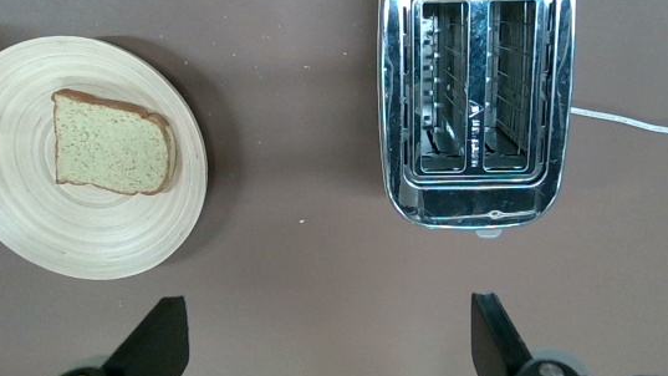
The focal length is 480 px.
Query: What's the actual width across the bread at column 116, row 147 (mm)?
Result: 147 mm
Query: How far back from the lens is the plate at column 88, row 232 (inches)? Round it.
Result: It's roughly 24 in from the lens.
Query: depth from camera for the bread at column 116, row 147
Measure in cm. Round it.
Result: Roughly 56 cm from the viewpoint.
